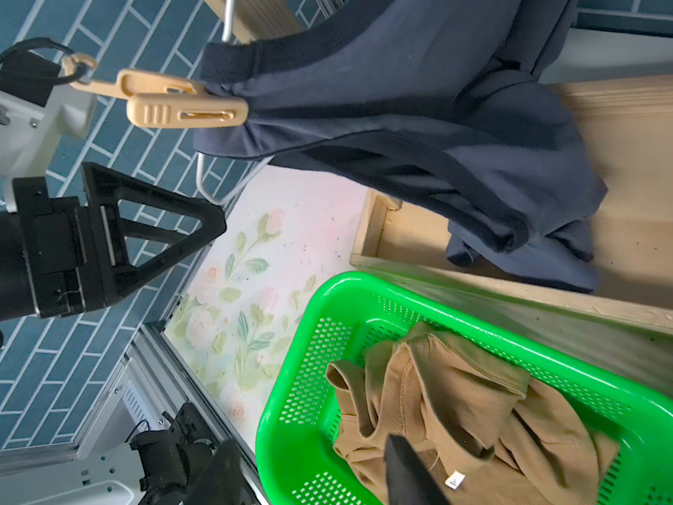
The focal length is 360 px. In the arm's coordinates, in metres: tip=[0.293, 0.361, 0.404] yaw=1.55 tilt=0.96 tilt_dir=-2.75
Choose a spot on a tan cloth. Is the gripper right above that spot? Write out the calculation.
Tan cloth: at (489, 424)
Going straight down, the gripper lands at: (469, 418)
Gap right in the image ≈ 0.015 m
Gap up in the image ≈ -0.005 m
Image right, in the arm's axes = (cos(yaw), sin(yaw)) = (cos(1.55), sin(1.55)) = (0.021, 1.000)
Image up, in the arm's axes = (-sin(yaw), cos(yaw)) = (-1.000, 0.021)
Move = gap right * image right + gap up * image up = 0.015 * (0.021, 1.000) + (-0.005) * (-1.000, 0.021) = (0.005, 0.015) m
Goal = tip + move = (0.293, 0.361) + (0.005, 0.015) = (0.298, 0.376) m
Distance to move = sqrt(0.005^2 + 0.015^2) = 0.016 m
Lined up (within 0.02 m)? 0.016 < 0.02, so yes
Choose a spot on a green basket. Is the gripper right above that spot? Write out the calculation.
Green basket: at (671, 496)
Going straight down, the gripper lands at: (469, 418)
Gap right in the image ≈ 0.138 m
Gap up in the image ≈ -0.052 m
Image right, in the arm's axes = (cos(yaw), sin(yaw)) = (cos(1.55), sin(1.55)) = (0.021, 1.000)
Image up, in the arm's axes = (-sin(yaw), cos(yaw)) = (-1.000, 0.021)
Move = gap right * image right + gap up * image up = 0.138 * (0.021, 1.000) + (-0.052) * (-1.000, 0.021) = (0.055, 0.137) m
Goal = tip + move = (0.293, 0.361) + (0.055, 0.137) = (0.348, 0.498) m
Distance to move = sqrt(0.055^2 + 0.137^2) = 0.148 m
Lined up (within 0.02 m)? 0.148 >= 0.02, so no
